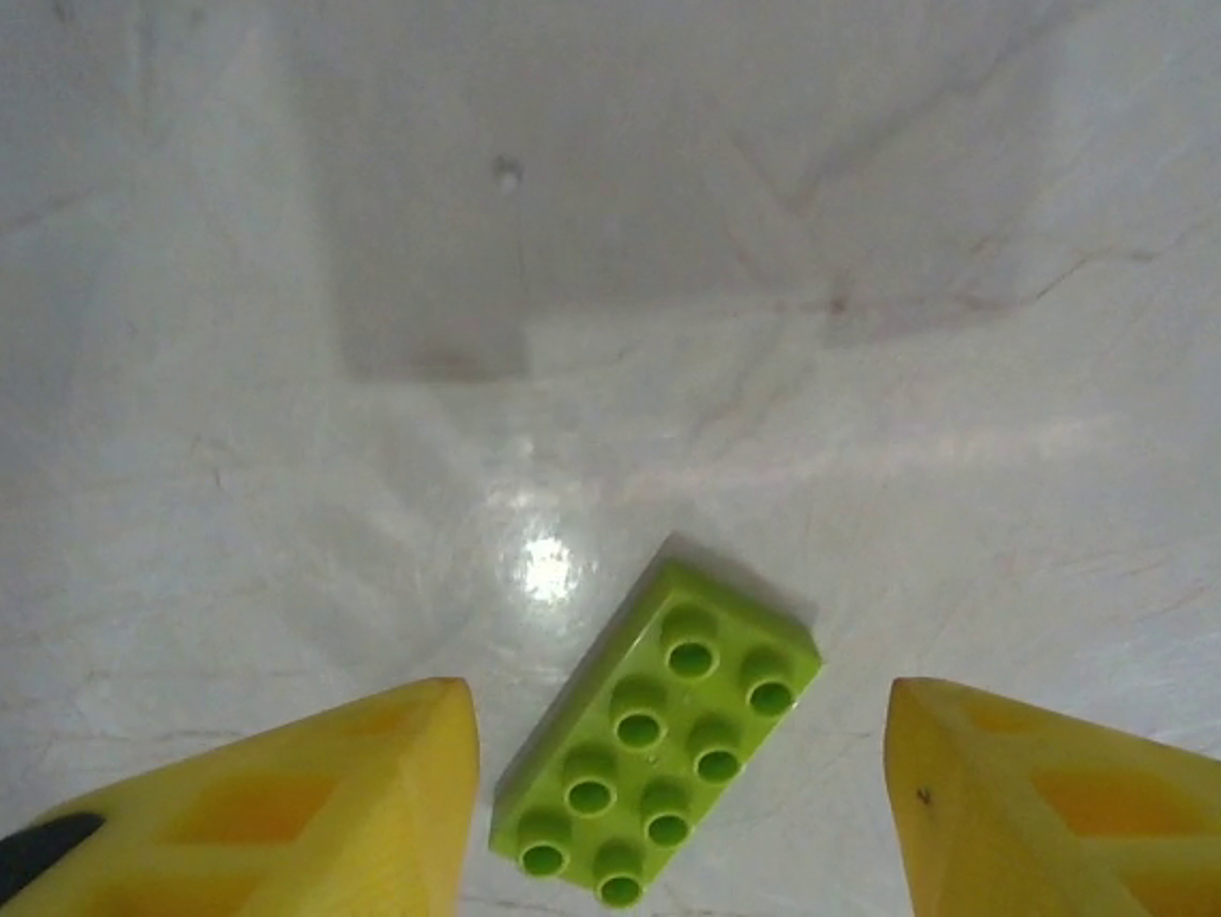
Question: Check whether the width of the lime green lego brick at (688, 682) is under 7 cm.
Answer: Yes

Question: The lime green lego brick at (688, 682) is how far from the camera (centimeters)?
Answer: 13.8 cm

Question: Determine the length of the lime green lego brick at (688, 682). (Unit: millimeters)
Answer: 62 mm

